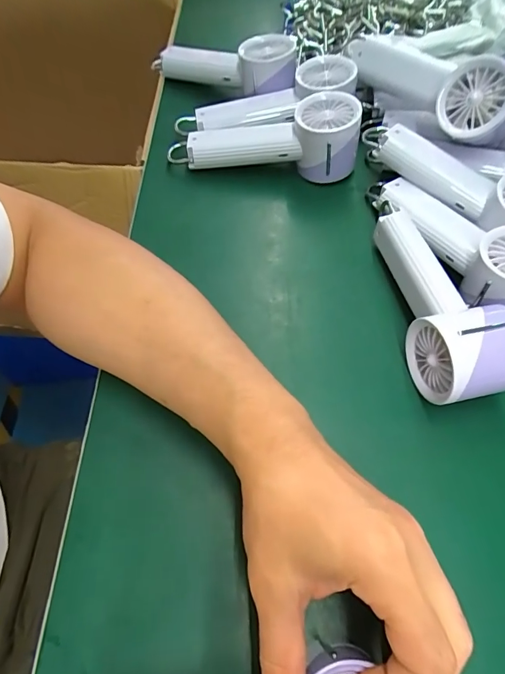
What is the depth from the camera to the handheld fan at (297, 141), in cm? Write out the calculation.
Opposite edges: (170, 147), (353, 168)
True size across the view ≈ 18.5 cm
Size in the image = √((353 − 170)² + (168 − 147)²) = 184 px
Focal length ≈ 410 px
Distance from the camera = focal length × true size / size in the image = 410 × 18.5 / 184 = 41.2 cm
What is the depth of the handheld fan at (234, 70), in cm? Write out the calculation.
Opposite edges: (151, 68), (297, 51)
True size across the view ≈ 16.6 cm
Size in the image = √((297 − 151)² + (68 − 51)²) = 147 px
Distance from the camera = focal length × true size / size in the image = 410 × 16.6 / 147 = 46.3 cm
